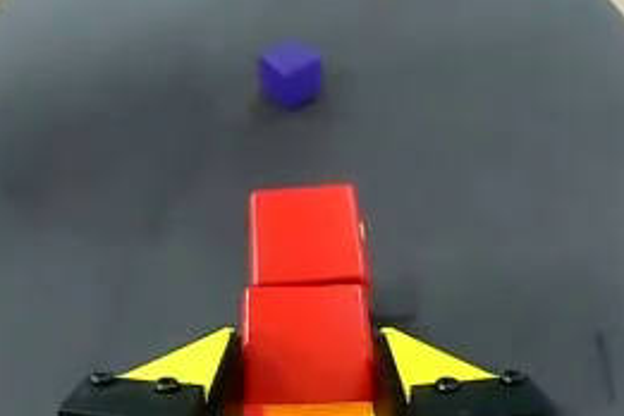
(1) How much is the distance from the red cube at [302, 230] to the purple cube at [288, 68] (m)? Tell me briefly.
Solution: As the crow flies, the red cube at [302, 230] to the purple cube at [288, 68] is 0.207m.
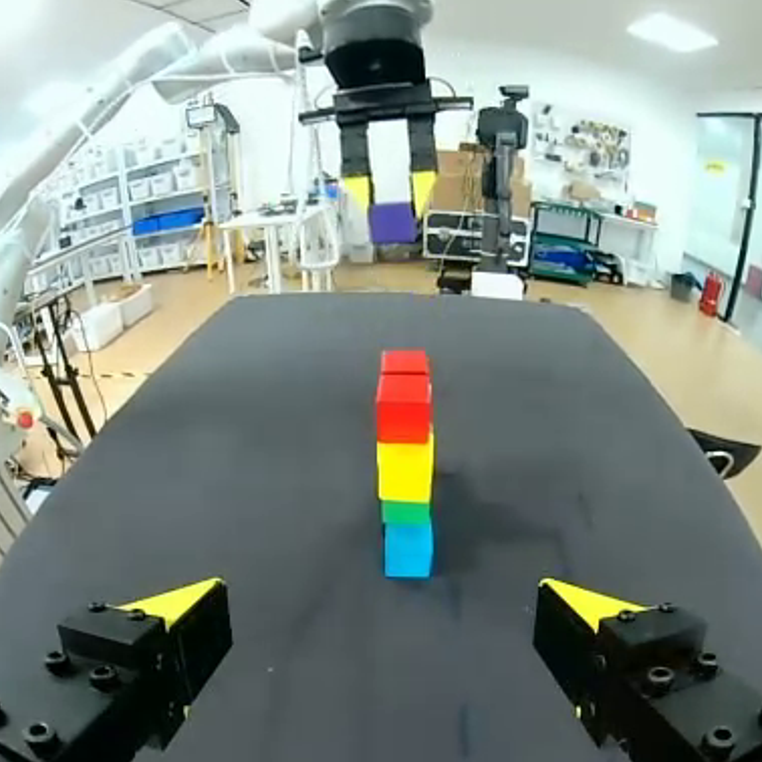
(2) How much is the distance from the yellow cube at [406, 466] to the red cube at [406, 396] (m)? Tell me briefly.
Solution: As the crow flies, the yellow cube at [406, 466] to the red cube at [406, 396] is 0.040m.
